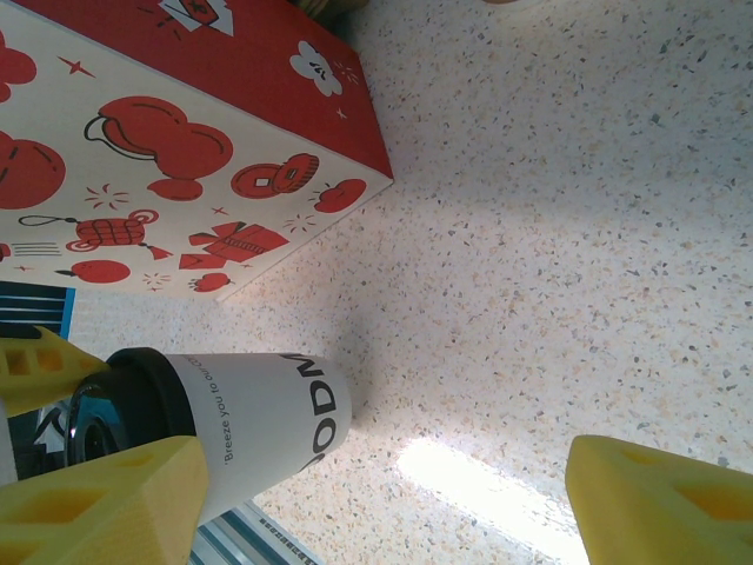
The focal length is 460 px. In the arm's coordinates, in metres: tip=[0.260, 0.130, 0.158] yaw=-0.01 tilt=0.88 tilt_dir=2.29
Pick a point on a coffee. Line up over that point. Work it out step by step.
Coffee: at (253, 412)
Where the gripper would land: (593, 399)
Offset right in the image ~ -0.118 m
Offset up in the image ~ -0.004 m
Image right, in the arm's axes = (cos(yaw), sin(yaw)) = (cos(-0.01), sin(-0.01)) = (1.000, -0.010)
Image up, in the arm's axes = (-sin(yaw), cos(yaw)) = (0.010, 1.000)
Move = offset right * image right + offset up * image up = -0.118 * (1.000, -0.010) + (-0.004) * (0.010, 1.000) = (-0.118, -0.003) m
Target = tip + move = (0.260, 0.130) + (-0.118, -0.003) = (0.142, 0.127) m
Distance to move = sqrt((-0.118)**2 + (-0.003)**2) = 0.118 m
Lined up before moving (within 0.02 m)? 0.118 >= 0.02, so no
